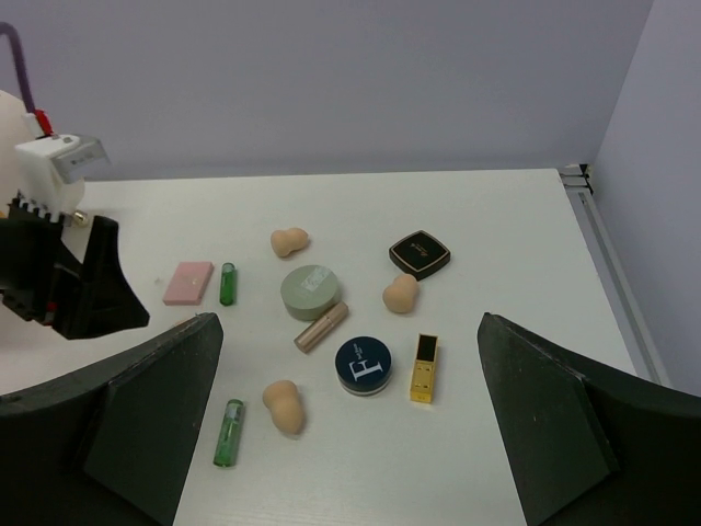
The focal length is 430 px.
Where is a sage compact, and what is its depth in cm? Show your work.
Pixel: (309, 292)
Edge pixels: (287, 309), (332, 271)
Size in the image = sqrt((332 - 287)^2 + (309 - 271)^2) = 59 px
True size: about 7.8 cm
Distance from the camera = focal length * true size / size in the image = 430 * 7.8 / 59 = 56.8 cm
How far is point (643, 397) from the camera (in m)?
0.073
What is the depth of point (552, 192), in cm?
67.8
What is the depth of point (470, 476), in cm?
41.1
